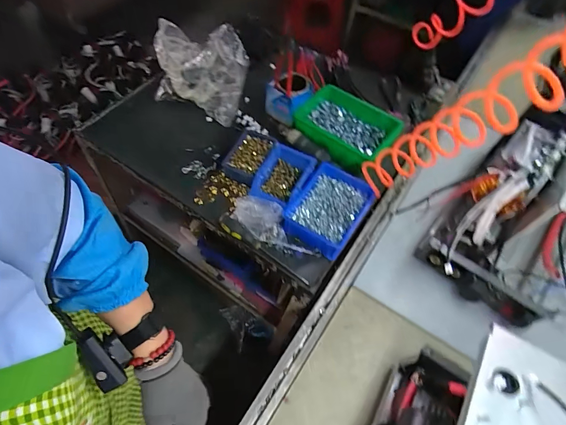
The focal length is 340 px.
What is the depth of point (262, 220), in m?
0.78
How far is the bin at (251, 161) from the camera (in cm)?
87.3
